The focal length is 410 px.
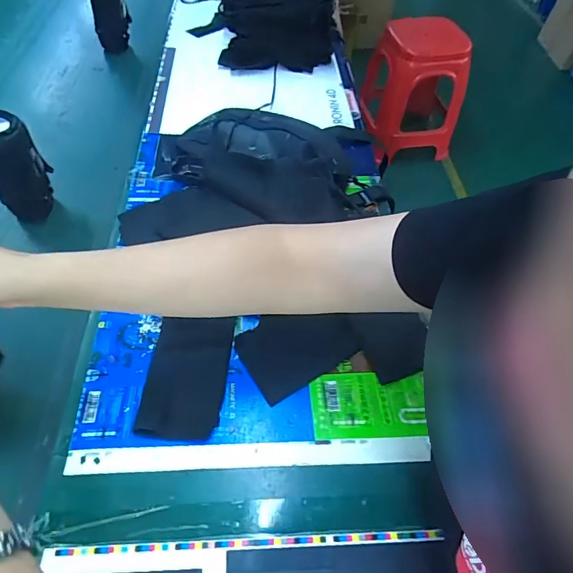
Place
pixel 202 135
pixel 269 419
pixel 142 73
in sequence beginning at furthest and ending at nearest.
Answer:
pixel 142 73 > pixel 202 135 > pixel 269 419

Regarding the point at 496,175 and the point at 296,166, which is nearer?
the point at 296,166

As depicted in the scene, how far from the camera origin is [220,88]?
40.69 inches

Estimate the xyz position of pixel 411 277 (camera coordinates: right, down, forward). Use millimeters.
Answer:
(93, -7, 313)

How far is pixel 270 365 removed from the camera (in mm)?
454

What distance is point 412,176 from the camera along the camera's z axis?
66.94 inches

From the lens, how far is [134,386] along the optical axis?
0.432 meters

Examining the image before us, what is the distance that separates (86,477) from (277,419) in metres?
0.188

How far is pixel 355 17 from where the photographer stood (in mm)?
1865

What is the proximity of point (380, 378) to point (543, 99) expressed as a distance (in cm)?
189.7

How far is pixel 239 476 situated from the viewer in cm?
38.9

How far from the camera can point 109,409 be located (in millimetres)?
416

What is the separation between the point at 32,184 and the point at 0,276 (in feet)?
0.994

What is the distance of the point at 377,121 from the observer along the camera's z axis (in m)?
1.615

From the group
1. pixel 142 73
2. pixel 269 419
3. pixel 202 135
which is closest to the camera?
pixel 269 419

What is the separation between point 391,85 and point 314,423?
1448mm

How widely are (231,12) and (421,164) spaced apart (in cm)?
109.8

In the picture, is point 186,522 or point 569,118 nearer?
point 186,522

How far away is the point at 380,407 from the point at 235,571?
200 mm

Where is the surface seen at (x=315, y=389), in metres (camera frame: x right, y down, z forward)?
(0.030, 0.109, 0.441)

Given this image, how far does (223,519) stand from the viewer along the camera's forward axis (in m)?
0.367

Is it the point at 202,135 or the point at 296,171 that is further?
the point at 202,135

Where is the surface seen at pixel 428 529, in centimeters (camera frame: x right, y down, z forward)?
(12.4, 21.3, 37.5)
